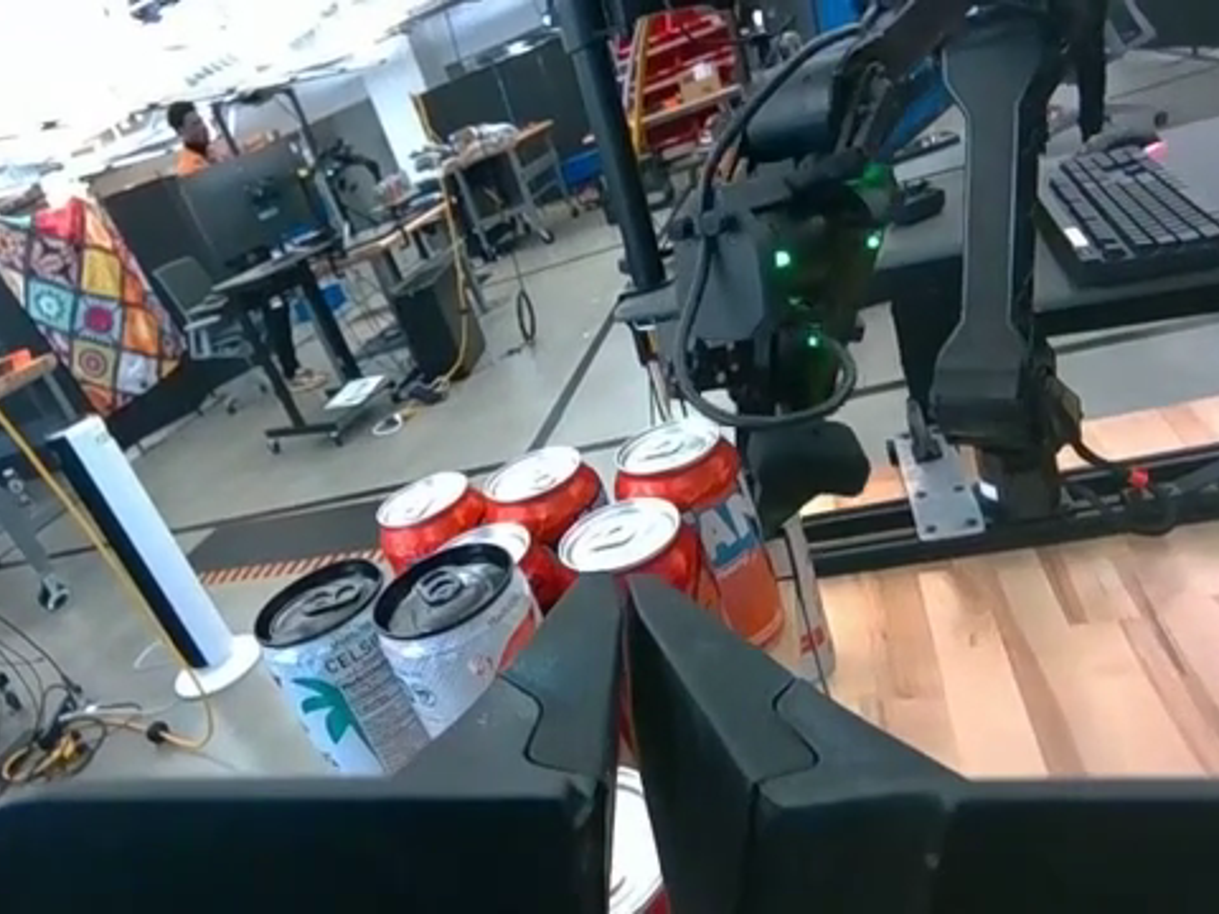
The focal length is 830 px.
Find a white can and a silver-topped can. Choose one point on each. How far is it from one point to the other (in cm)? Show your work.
White can: at (455, 610), depth ~ 28.2 cm
Silver-topped can: at (344, 694), depth ~ 30.2 cm
Offset in the image plane ~ 5.6 cm
Depth offset = 30.2 - 28.2 = 2.0 cm
Straight-line distance = sqrt(offset in the image plane**2 + depth offset**2) = sqrt(5.6**2 + 2.0**2) = 5.9 cm
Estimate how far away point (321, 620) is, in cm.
30.8
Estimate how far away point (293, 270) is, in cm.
402.9
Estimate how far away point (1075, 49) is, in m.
0.536
